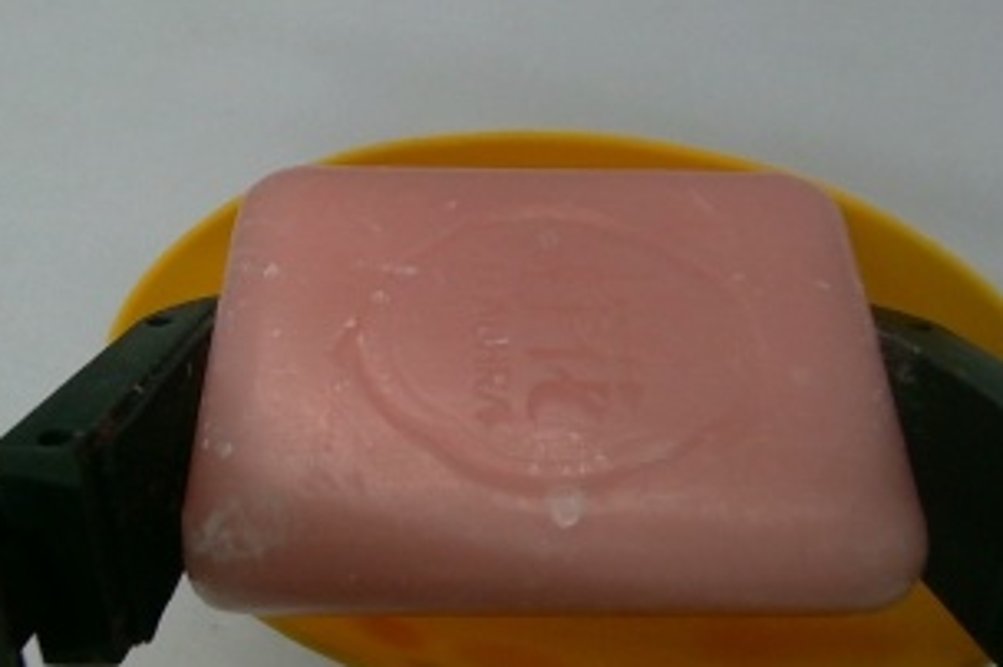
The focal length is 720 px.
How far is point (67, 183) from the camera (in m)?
0.187
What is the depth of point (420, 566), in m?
0.067
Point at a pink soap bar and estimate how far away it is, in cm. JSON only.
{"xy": [549, 414], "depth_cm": 7.2}
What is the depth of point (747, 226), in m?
0.083
